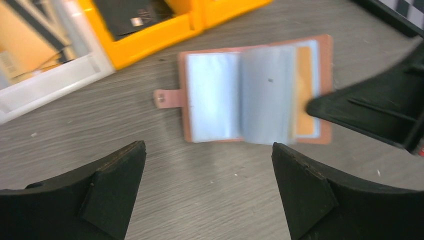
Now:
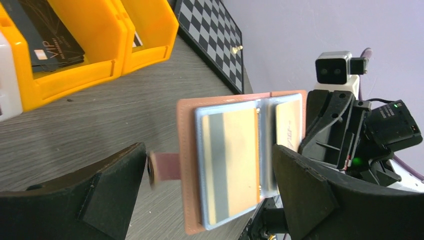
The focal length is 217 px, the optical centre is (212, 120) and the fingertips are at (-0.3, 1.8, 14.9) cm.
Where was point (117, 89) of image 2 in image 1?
[208, 45]
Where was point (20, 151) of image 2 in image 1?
[123, 102]
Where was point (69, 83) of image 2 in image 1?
[149, 41]
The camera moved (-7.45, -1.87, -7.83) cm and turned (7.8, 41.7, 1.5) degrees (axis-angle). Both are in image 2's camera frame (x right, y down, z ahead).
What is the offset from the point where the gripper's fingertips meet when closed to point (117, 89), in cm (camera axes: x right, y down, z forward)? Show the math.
Same point in image 1: (208, 45)
Lens distortion: small
With the camera's turn undone = (208, 45) rotated by (-7.8, -41.7, -1.5) degrees = (14, 61)
Parallax in x = 14 - 117 = -103 px
Pixels from centre = 14 - 212 = -198 px
Depth = (focal length * move right - pixels from centre * move ahead) / parallax = (217 * (-7.45) - (-198) * (-7.83)) / (-103) = (-1616.65 - 1550.34) / (-103) = -3166.99 / (-103) = 30.7 cm
Right of the camera ≈ -13.6 cm
Down from the camera ≈ -4.5 cm
From the fingertips = (right, down, depth) - fingertips = (-13.6, -4.5, 30.7) - (-0.3, 1.8, 14.9) = (-13.3, -6.3, 15.8) cm
Between the fingers? no
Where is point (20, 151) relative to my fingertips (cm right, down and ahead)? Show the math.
Same point in image 1: (123, 102)
Lens distortion: small
With the camera's turn undone = (123, 102) rotated by (-7.8, -41.7, -1.5) degrees = (-233, 139)
Parallax in x = -233 - 20 = -253 px
Pixels from centre = -233 - 212 = -445 px
Depth = (focal length * move right - pixels from centre * move ahead) / parallax = (217 * (-7.45) - (-445) * (-7.83)) / (-253) = (-1616.65 - 3484.35) / (-253) = -5101 / (-253) = 20.2 cm
Right of the camera ≈ -18.1 cm
Down from the camera ≈ 2.9 cm
From the fingertips = (right, down, depth) - fingertips = (-18.1, 2.9, 20.2) - (-0.3, 1.8, 14.9) = (-17.8, 1.1, 5.3) cm
Between the fingers? no
